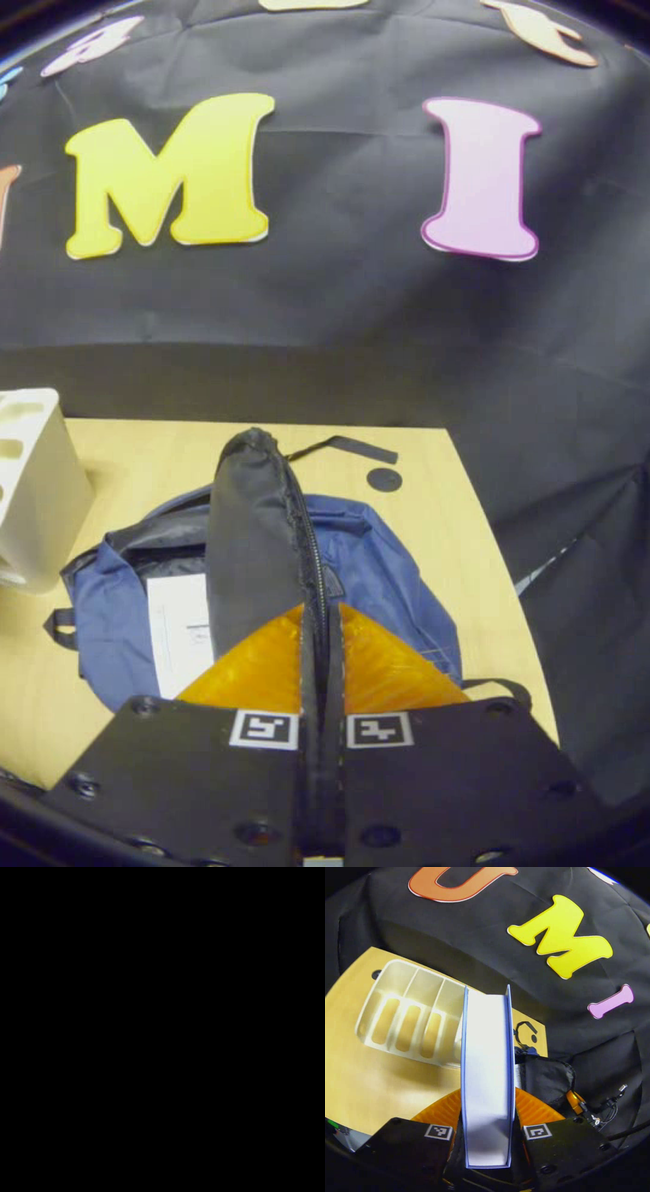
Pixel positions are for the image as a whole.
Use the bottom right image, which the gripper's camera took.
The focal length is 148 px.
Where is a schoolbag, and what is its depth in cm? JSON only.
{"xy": [547, 1073], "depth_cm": 51.8}
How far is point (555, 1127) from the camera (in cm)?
6.0
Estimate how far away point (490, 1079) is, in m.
0.10
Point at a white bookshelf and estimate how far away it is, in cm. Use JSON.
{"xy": [411, 1012], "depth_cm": 44.9}
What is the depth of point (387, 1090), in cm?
31.7
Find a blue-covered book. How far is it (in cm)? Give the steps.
Pixel: (487, 1061)
Edge pixels: (460, 1078), (514, 1076)
Apparent size = sqrt((514 - 460)^2 + (1078 - 1076)^2) = 54 px
Physical size: about 4.0 cm
Distance from the camera = focal length * physical size / apparent size = 148 * 4.0 / 54 = 11.0 cm
